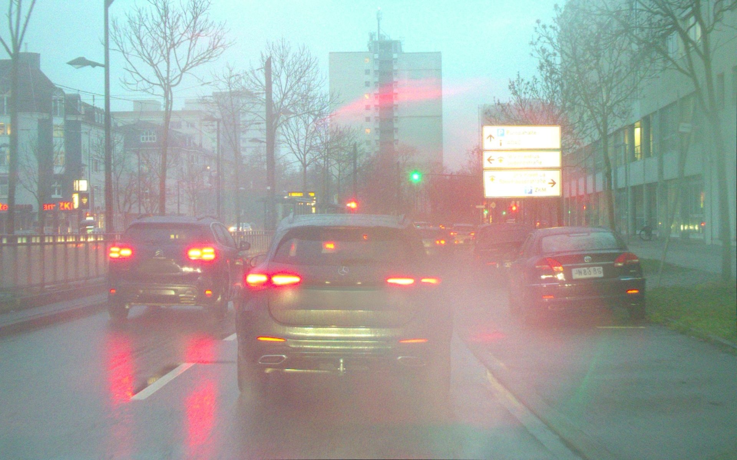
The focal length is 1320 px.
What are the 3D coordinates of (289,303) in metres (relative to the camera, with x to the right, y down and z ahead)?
(-0.61, 0.62, 10.47)

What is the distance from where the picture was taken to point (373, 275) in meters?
10.5

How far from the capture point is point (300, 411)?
10418 mm

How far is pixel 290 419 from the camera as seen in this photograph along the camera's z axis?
10288mm

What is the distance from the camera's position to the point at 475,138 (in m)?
46.3

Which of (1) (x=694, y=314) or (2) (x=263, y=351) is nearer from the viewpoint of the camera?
(2) (x=263, y=351)

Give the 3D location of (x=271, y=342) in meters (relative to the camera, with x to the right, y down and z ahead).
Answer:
(-0.75, 0.92, 10.43)

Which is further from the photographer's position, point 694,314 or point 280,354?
point 694,314

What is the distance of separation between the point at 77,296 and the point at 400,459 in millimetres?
10449

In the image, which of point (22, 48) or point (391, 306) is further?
point (22, 48)

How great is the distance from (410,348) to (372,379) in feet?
1.26

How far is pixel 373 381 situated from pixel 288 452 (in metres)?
0.87

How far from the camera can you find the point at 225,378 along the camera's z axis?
10.4 meters

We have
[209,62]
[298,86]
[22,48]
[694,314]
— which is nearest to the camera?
[298,86]

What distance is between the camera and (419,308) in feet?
34.4

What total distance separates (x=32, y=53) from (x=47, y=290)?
4107 millimetres

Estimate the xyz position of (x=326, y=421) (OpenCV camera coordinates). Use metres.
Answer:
(-0.31, 1.54, 10.42)

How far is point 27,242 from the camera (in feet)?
68.4

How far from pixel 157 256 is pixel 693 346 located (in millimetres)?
8440

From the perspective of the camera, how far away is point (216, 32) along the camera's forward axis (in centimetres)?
3359

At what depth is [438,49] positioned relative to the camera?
4619 cm

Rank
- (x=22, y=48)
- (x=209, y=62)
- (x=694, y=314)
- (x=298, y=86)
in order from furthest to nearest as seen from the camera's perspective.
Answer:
1. (x=209, y=62)
2. (x=22, y=48)
3. (x=694, y=314)
4. (x=298, y=86)

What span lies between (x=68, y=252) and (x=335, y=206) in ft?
44.0
